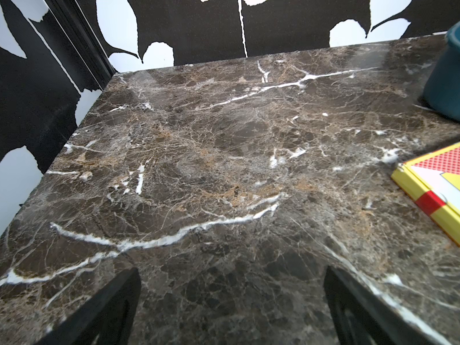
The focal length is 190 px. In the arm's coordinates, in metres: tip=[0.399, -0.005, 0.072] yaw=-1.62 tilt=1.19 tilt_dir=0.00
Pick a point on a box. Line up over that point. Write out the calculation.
Box: pixel (456, 181)
Going straight down, the gripper lands at: (242, 299)
Error right in the picture: about 0.171 m
Error up in the picture: about 0.066 m
Picture right, in the arm's axes = (cos(yaw), sin(yaw)) = (cos(-1.62), sin(-1.62)) = (-0.049, -0.999)
Picture up, in the arm's axes = (-sin(yaw), cos(yaw)) = (0.999, -0.049)
Move = error right * picture right + error up * picture up = 0.171 * (-0.049, -0.999) + 0.066 * (0.999, -0.049) = (0.058, -0.174) m
New position = tip + move = (0.399, -0.005) + (0.058, -0.174) = (0.457, -0.179) m
Length of the move = sqrt(0.058^2 + (-0.174)^2) = 0.183 m
Lined up before the move (within 0.02 m)? 0.183 >= 0.02, so no
